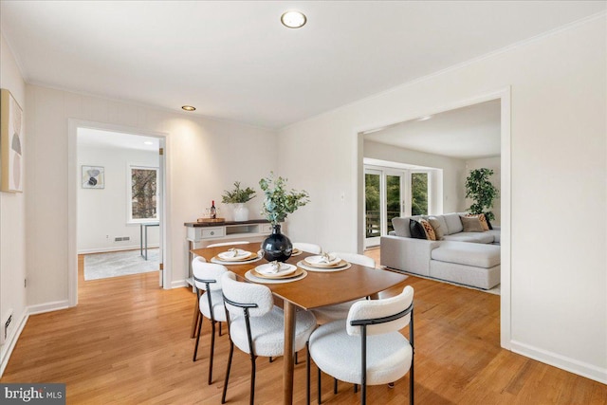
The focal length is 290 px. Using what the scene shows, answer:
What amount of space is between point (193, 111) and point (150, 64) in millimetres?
1378

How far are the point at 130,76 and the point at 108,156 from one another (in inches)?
181

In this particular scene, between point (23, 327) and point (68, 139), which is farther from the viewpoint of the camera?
point (68, 139)

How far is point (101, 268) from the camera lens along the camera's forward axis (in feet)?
16.1

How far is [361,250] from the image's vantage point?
142 inches

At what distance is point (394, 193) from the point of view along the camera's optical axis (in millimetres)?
7520

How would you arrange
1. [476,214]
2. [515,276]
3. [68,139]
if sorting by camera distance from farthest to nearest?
[476,214], [68,139], [515,276]

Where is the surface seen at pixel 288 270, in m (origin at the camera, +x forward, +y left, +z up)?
(1.78, 0.09, -0.42)

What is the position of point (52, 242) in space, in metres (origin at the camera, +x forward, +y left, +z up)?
(3.11, 2.71, -0.43)

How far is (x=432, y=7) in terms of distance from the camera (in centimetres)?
179

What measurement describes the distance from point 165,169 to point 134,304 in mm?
1695

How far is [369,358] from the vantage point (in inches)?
52.4

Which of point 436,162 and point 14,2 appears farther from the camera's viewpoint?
point 436,162

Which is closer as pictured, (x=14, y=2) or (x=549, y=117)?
(x=14, y=2)

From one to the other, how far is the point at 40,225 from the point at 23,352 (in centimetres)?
137

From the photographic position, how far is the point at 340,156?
12.3ft

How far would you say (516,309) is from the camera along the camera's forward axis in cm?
222

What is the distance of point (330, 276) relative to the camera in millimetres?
1791

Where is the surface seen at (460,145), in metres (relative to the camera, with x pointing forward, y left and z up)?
(6.14, -3.35, 1.22)

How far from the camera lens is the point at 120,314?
2996 mm

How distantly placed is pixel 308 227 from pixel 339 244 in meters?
0.69

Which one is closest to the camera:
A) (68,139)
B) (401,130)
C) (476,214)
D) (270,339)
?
(270,339)

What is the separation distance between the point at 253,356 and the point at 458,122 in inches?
170
